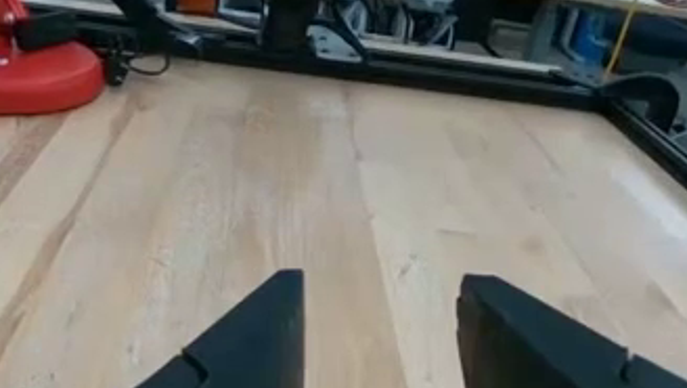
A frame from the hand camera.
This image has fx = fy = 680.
What distance separates the spot at (522, 313) from the camera? I need it in centimetres. Roughly 8.8 cm.
Estimate the true distance between the spot at (522, 313) and the spot at (386, 338). I need it in centimetres. 27.6 cm or so.
Tell which is farther away: the spot at (455, 233) or the spot at (386, 338). It's the spot at (455, 233).
Depth estimate for the spot at (608, 141), please. I need it in centimetres. The spot at (608, 141) sits about 70.1 cm away.
what's the real distance the spot at (608, 141) to the spot at (455, 233)
I need it in centimetres. Close to 30.9 cm.
Find the depth of the spot at (597, 53). I need it in centimetres. 365.0 cm or so.
What's the distance from my viewpoint to the spot at (587, 34)? I need it in centimetres. It's 372.8 cm away.
